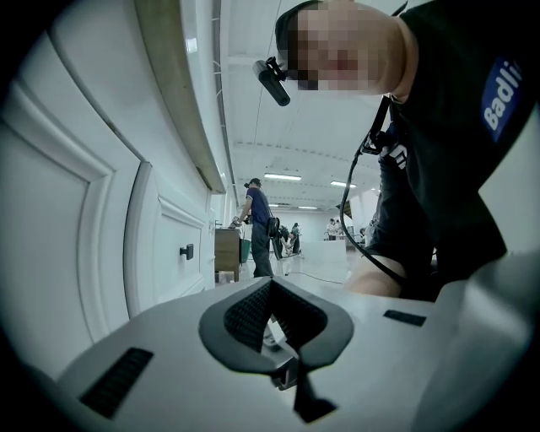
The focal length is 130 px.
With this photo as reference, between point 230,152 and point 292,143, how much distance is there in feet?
5.061

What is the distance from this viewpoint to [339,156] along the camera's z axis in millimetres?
3300

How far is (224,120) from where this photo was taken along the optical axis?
2.014 meters

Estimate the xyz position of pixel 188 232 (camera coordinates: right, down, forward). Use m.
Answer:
(-0.180, 0.036, 0.247)

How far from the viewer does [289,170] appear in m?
4.074

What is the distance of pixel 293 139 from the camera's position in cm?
279.1

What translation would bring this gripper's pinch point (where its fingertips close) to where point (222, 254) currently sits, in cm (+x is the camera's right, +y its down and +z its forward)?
(-63.4, 43.7, 141.5)

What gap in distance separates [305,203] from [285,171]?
1.839 metres

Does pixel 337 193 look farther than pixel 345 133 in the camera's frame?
Yes

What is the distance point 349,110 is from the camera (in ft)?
5.987

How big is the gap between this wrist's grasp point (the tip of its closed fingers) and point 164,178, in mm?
196

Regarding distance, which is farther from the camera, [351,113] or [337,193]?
[337,193]

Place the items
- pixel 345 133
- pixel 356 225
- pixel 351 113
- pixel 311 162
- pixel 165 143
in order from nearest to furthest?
pixel 165 143, pixel 351 113, pixel 345 133, pixel 311 162, pixel 356 225

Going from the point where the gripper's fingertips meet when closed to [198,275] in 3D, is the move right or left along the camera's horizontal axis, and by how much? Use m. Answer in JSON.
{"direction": "left", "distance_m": 0.197}

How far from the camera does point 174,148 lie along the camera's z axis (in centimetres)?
16.9

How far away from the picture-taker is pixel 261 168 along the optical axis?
3.982 metres

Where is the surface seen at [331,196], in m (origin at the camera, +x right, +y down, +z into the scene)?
(2.642, -0.882, 5.287)

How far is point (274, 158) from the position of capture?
3.458m

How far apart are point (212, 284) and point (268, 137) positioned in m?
3.069

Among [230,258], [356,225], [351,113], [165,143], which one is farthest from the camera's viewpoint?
[356,225]

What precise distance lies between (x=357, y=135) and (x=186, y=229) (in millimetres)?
3718

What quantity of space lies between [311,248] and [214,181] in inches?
152.42

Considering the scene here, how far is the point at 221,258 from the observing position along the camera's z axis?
1.514 m

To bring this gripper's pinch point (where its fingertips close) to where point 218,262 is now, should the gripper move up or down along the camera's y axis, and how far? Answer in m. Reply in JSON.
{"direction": "down", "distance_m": 0.544}

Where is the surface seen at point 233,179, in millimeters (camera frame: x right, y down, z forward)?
(-1355, -1310, 4319)

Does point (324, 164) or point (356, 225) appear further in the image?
point (356, 225)

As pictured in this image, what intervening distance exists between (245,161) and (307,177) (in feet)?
7.654
